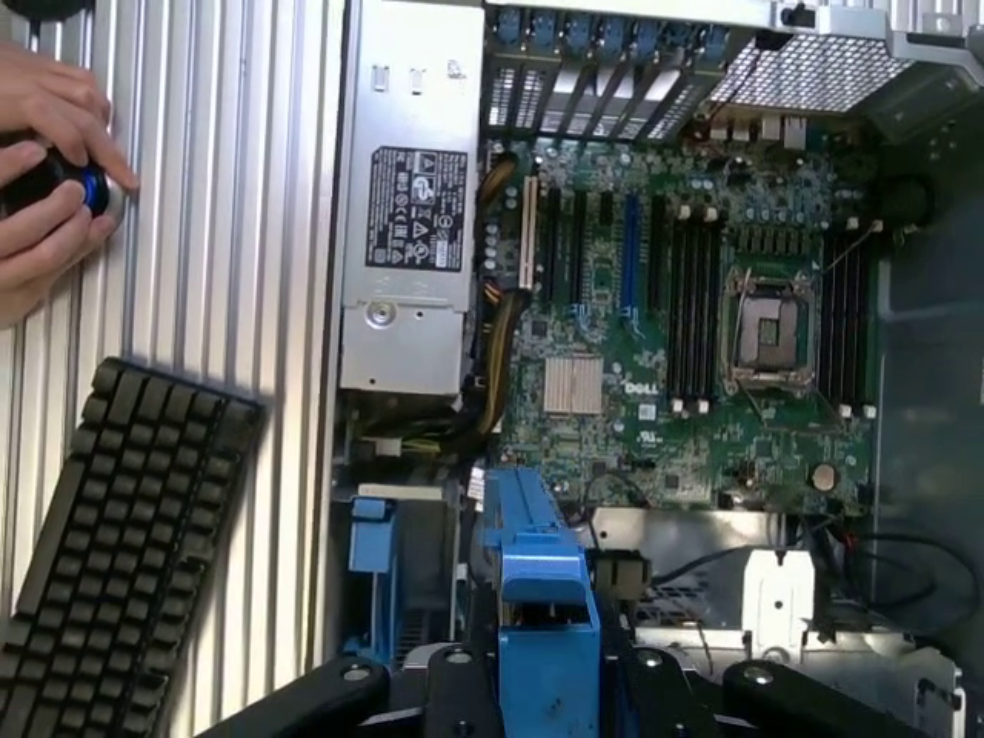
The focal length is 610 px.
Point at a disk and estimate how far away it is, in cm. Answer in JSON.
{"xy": [540, 615], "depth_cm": 11.1}
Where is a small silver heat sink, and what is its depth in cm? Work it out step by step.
Location: (572, 385)
Opposite edges: (572, 355), (572, 414)
Size in the image = 414 - 355 = 59 px
True size ~ 4.5 cm
Distance = focal length * true size / size in the image = 610 * 4.5 / 59 = 46.5 cm
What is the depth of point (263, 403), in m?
0.480
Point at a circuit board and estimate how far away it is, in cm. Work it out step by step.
Location: (692, 308)
Opposite edges: (673, 508), (685, 145)
Size in the image = sqrt((685 - 673)**2 + (508 - 145)**2) = 363 px
True size ~ 28.9 cm
Distance = focal length * true size / size in the image = 610 * 28.9 / 363 = 48.6 cm
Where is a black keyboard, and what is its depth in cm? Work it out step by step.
Location: (123, 554)
Opposite edges: (39, 539), (197, 593)
Size in the image = sqrt((197 - 39)**2 + (593 - 539)**2) = 167 px
True size ~ 12.1 cm
Distance = focal length * true size / size in the image = 610 * 12.1 / 167 = 44.2 cm
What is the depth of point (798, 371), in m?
0.481
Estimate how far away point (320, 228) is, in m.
0.486
